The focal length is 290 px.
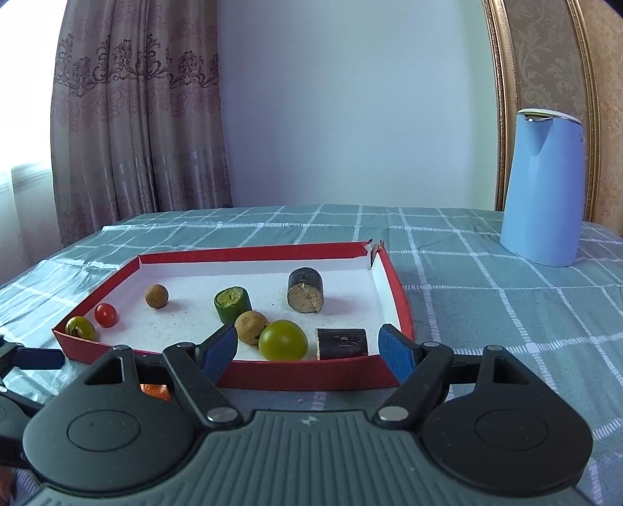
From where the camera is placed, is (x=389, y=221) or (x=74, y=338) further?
(x=389, y=221)

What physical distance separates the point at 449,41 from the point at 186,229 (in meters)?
1.086

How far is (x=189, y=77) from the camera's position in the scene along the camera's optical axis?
3.556 feet

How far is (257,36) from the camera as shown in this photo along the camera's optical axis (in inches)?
41.65

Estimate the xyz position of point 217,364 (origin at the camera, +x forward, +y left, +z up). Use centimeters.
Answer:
(10.3, 3.5, -4.0)

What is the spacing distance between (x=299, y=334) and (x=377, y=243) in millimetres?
173

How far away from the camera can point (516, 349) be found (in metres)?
0.196

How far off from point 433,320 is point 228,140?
1.389m

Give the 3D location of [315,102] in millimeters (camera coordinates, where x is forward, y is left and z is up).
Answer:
(1093, -25, 662)

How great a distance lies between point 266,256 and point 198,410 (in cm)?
30.2

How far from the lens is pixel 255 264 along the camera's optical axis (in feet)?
1.168

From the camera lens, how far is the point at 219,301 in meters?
0.255

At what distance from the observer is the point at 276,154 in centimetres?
126.9

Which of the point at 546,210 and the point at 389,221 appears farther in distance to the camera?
the point at 389,221

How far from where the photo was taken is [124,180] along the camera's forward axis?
0.891 meters

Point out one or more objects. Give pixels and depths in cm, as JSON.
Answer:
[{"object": "red tray", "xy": [312, 375], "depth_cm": 17.7}]

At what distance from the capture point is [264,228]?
54.6 centimetres

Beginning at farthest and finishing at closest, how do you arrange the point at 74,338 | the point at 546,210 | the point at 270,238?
1. the point at 270,238
2. the point at 546,210
3. the point at 74,338
